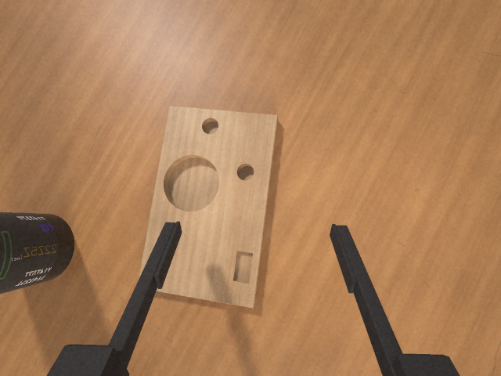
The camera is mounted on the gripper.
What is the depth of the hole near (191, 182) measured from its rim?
8 mm.
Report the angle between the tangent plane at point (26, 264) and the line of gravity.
0 degrees.
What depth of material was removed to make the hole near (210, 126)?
7 mm.
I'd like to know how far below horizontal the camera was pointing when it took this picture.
81 degrees.
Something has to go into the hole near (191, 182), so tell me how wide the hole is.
42 mm.
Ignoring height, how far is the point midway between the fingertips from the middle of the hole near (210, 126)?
82 mm.
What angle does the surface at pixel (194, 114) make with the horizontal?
0 degrees.
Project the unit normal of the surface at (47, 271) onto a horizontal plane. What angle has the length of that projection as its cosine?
1 degree.
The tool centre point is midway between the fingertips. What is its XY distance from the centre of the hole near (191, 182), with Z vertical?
58 mm.
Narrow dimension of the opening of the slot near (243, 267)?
11 mm.
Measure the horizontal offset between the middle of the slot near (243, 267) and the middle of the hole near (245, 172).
66 mm.
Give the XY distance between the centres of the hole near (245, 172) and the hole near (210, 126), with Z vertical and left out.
44 mm.
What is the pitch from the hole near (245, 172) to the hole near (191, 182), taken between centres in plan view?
40 mm.
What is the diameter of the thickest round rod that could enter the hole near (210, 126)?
13 mm.
